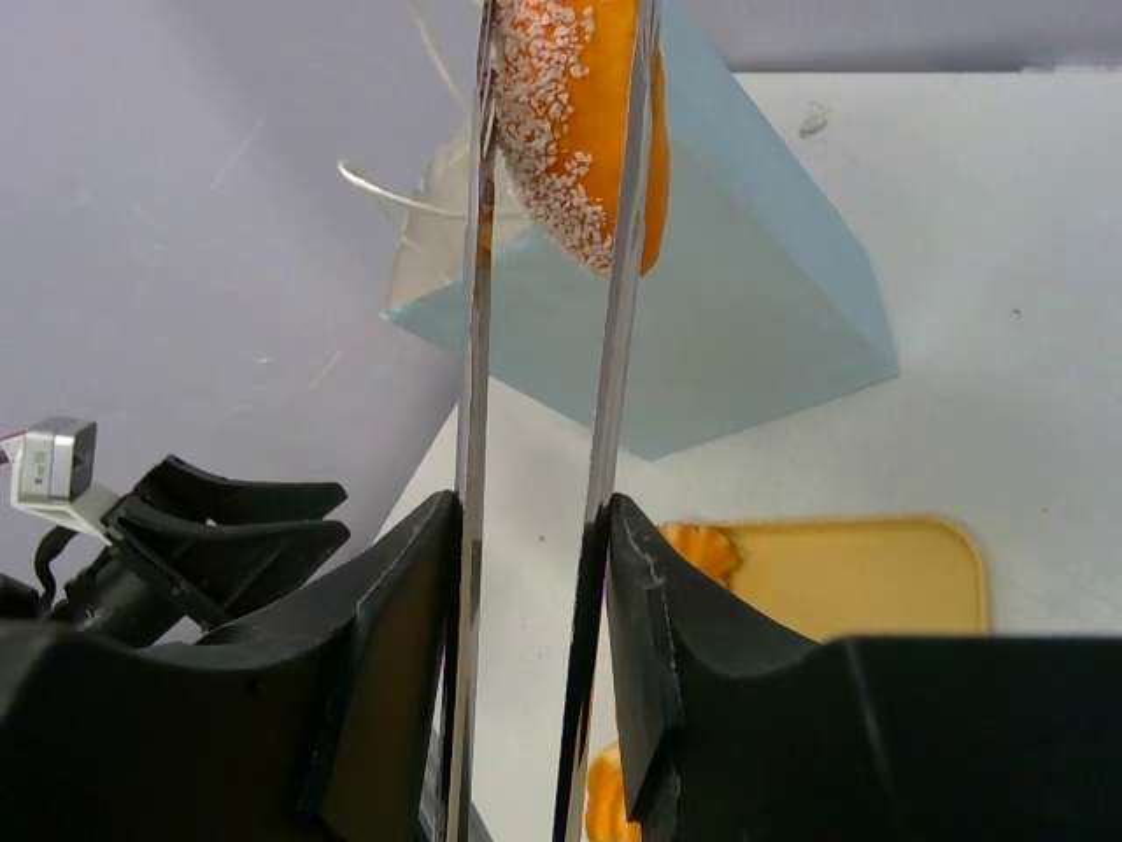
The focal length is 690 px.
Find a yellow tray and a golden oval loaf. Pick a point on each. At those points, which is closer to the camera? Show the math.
Yellow tray: at (859, 574), depth ≈ 42.8 cm
Golden oval loaf: at (567, 51), depth ≈ 14.0 cm
Compare the depths: 14.0 < 42.8
Closer: golden oval loaf
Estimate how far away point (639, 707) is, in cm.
8.3
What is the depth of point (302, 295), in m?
0.73
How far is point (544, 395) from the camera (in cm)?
49.4
